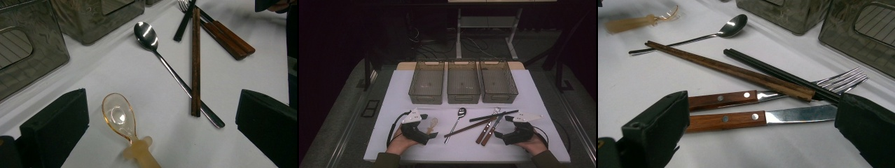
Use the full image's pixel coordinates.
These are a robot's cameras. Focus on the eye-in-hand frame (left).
Q1. Distance from the surface at (259, 118) to the small amber plastic spoon located at (120, 118) (m)?
A1. about 0.114 meters

Q2. From this vantage point, how far off is the long steel spoon located at (164, 63) (m)?
A2. about 0.209 meters

Q3. More than 0.085 meters between the camera and the small amber plastic spoon located at (120, 118)?
A3. yep

Q4. Quick one: depth of the surface at (282, 138) (m)?
A4. about 0.060 meters

Q5. Can you tell how far the surface at (268, 135) is from the camera (m)?
A5. about 0.066 meters

